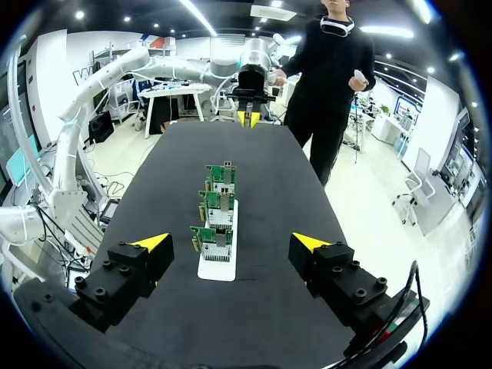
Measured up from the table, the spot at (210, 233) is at 14.3 cm.
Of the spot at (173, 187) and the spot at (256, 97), the spot at (173, 187) is lower.
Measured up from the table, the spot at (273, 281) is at 0.0 cm.
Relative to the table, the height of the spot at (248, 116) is 21.6 cm.
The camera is 35.3 cm above the table.
